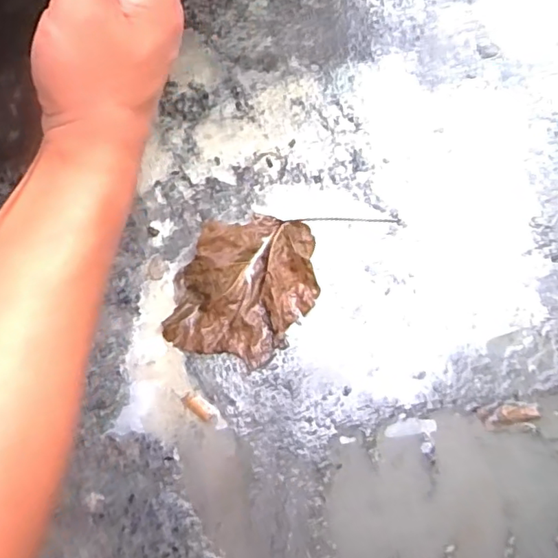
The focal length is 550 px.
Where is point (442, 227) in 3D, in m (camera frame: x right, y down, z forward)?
(0.170, -0.054, 0.572)

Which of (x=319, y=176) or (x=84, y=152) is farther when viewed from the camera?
(x=319, y=176)

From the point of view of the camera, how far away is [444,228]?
0.573 meters

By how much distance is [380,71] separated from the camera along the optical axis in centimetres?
61.7

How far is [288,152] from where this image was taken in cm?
59.0

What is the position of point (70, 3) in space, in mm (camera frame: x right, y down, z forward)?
(-89, -118, 232)

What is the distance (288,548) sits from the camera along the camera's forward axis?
49.5 centimetres

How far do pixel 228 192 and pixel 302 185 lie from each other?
0.078 m

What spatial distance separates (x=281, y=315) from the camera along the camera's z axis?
54.4cm

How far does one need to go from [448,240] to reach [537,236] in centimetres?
9.1

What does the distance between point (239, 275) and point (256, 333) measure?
0.060m

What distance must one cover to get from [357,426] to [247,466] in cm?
11.0

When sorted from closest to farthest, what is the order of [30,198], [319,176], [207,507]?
[30,198] → [207,507] → [319,176]

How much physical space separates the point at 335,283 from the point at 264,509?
0.225 meters

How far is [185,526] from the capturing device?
50.1cm

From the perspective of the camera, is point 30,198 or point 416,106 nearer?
point 30,198

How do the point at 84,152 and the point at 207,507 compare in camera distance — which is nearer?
the point at 84,152

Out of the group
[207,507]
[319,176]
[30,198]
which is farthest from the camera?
[319,176]

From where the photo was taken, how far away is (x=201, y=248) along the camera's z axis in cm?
53.4

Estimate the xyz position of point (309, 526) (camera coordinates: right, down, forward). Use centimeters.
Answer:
(2.8, 22.5, 50.0)

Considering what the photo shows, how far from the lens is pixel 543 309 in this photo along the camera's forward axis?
0.550 m

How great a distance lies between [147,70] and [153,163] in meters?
0.349

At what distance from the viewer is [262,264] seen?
0.560 m
